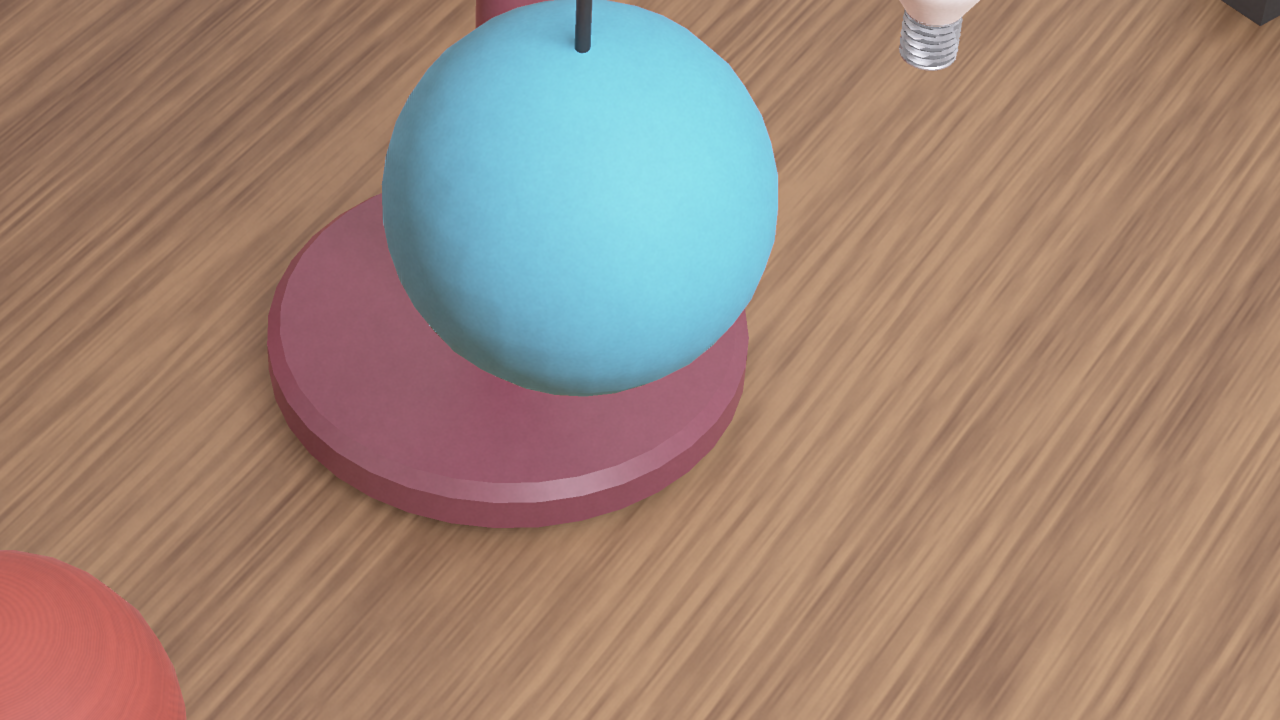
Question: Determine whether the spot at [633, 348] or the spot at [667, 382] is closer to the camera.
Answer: spot at [633, 348]

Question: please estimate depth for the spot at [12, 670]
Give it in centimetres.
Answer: 52.5

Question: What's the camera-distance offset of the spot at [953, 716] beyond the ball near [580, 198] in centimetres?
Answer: 14.7

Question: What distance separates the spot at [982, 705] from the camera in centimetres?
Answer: 61.4

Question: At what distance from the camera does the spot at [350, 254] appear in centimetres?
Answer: 68.3

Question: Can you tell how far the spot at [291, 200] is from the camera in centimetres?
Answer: 71.7

